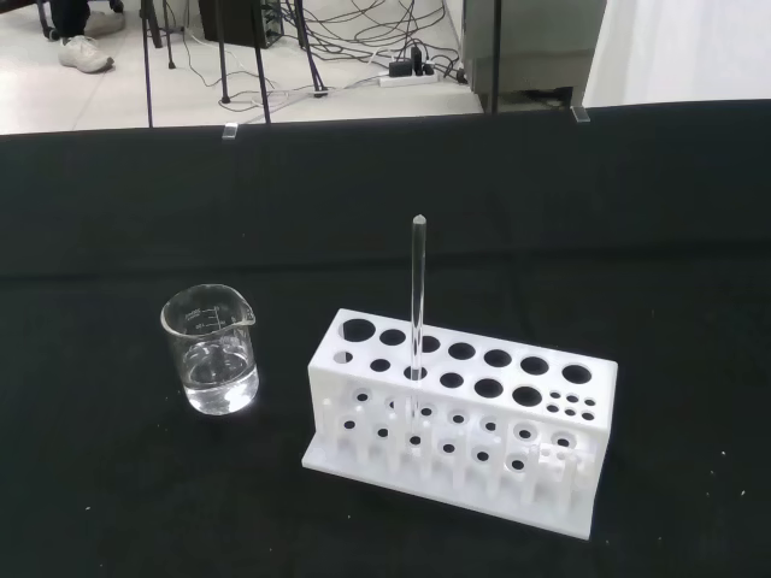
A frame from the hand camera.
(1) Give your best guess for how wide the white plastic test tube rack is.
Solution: about 13.0 cm
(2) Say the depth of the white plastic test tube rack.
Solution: about 54.1 cm
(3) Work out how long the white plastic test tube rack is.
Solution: about 22.6 cm
